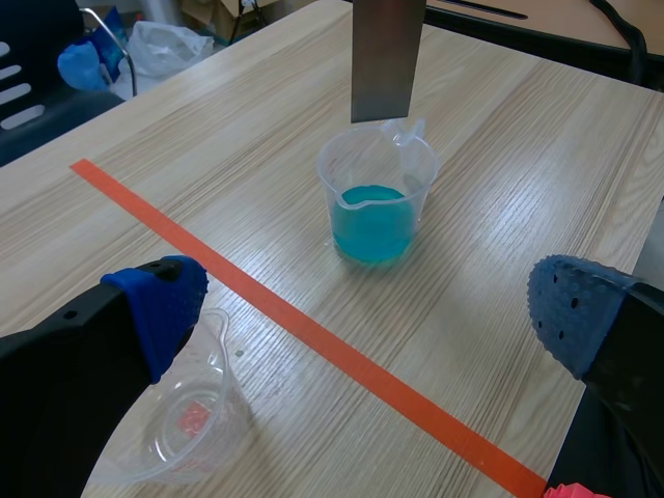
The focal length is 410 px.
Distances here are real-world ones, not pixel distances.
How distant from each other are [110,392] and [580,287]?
102mm

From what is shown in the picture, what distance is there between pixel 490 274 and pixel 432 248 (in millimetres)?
55

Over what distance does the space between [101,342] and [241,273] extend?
0.937 feet

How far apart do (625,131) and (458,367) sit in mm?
375

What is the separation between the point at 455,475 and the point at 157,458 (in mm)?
195

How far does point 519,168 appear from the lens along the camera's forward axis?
1.432 ft

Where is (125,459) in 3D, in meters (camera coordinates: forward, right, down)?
(0.266, -0.139, 0.134)

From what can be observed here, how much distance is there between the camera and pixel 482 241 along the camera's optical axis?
1.235ft

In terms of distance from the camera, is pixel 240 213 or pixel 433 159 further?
pixel 240 213

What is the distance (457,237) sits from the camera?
14.98 inches

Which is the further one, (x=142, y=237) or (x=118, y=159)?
(x=118, y=159)

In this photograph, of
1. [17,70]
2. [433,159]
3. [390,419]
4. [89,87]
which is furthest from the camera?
[89,87]

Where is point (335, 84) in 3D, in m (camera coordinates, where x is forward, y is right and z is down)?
(0.550, 0.000, -0.233)

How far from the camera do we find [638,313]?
0.08 metres

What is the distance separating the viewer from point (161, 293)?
0.306ft

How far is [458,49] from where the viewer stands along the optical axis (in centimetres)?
59.7

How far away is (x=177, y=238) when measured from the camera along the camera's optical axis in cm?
38.7

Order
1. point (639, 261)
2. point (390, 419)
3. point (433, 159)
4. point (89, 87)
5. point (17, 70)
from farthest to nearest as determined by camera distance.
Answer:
point (89, 87) → point (17, 70) → point (639, 261) → point (433, 159) → point (390, 419)

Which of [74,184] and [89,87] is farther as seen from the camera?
[89,87]

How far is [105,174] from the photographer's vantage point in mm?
444

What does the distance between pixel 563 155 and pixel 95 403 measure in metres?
0.50

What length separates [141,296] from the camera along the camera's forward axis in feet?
0.28

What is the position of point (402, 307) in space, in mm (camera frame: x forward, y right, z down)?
(336, 54, 42)
